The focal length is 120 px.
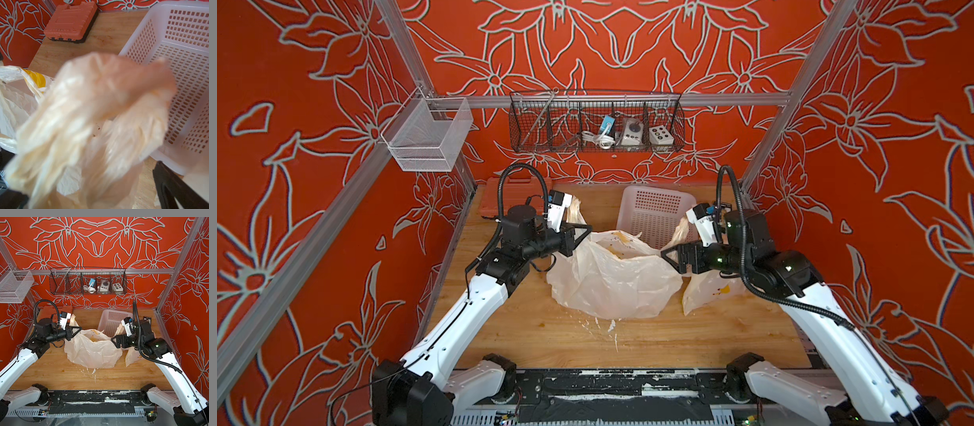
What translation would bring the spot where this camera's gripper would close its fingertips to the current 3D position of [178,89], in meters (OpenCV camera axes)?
(0.216, -0.090, 0.252)

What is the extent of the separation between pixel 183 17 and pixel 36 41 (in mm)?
779

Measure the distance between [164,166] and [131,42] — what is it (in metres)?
0.326

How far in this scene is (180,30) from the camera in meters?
0.372

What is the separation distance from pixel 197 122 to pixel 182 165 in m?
0.126

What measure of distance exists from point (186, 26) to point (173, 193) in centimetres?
43.9

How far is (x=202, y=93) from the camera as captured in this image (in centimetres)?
31.7

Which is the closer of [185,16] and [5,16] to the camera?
[185,16]

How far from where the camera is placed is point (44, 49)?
664mm

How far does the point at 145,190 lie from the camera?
30.6cm

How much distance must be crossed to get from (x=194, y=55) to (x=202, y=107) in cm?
15.3

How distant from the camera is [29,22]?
2.150ft

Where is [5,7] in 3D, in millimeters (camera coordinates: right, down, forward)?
(-494, -452, 550)

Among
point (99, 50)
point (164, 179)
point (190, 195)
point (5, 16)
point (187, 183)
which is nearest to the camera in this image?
point (190, 195)

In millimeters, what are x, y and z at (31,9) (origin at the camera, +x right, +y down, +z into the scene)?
(-424, -511, 645)

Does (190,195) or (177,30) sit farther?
(177,30)

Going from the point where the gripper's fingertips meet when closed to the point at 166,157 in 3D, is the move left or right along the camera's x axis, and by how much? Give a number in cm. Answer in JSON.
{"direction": "right", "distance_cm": 12.3}

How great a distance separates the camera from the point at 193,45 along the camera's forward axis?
367mm

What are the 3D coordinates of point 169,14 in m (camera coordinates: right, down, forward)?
(0.199, -0.256, 0.361)

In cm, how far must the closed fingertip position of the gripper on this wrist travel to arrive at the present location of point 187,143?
27.3

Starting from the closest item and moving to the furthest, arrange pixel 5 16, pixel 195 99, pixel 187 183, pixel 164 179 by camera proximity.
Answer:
pixel 164 179 < pixel 187 183 < pixel 195 99 < pixel 5 16

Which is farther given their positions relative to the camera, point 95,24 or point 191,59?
point 95,24

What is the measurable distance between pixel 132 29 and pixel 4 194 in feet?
1.846

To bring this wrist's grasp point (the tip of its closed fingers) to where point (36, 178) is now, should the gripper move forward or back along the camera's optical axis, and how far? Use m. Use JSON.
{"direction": "back", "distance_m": 0.025}

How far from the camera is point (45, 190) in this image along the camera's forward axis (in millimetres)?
68

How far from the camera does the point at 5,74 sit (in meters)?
0.176

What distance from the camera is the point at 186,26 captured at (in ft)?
1.175
